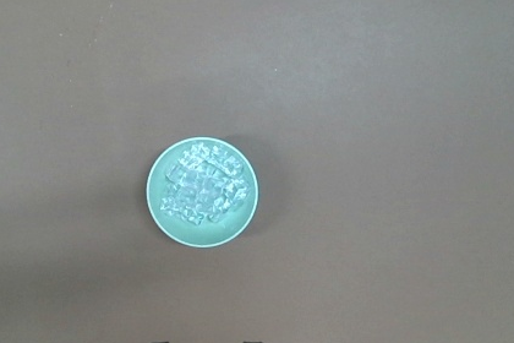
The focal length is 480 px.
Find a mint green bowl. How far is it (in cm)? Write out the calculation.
Pixel: (204, 235)
Opposite edges: (147, 192), (257, 192)
Span in pixels = 257 − 147 = 110 px
Physical span ≈ 13.4 cm
Depth = focal length × physical span / span in pixels = 480 × 13.4 / 110 = 58.5 cm
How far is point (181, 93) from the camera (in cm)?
60.0
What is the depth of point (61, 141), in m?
0.610
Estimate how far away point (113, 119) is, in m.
0.605
